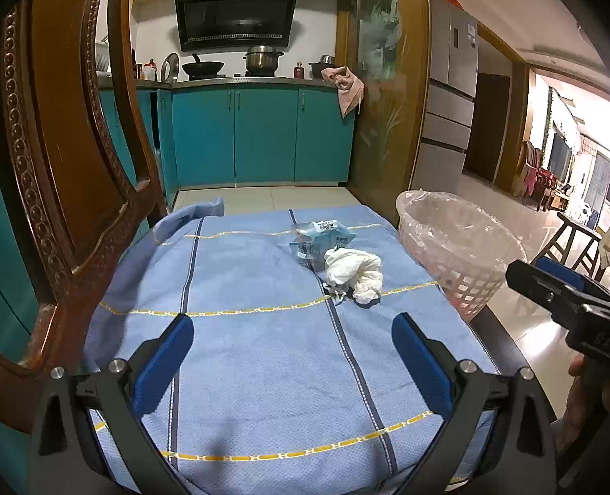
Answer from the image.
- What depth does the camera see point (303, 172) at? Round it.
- 170 cm
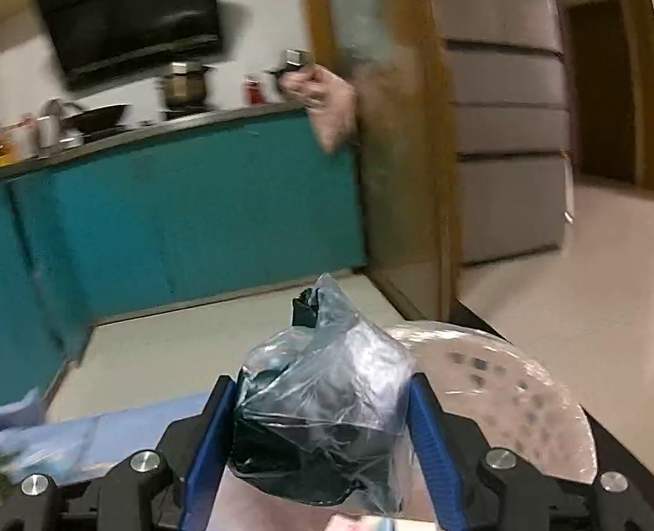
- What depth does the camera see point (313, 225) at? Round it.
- 165 cm
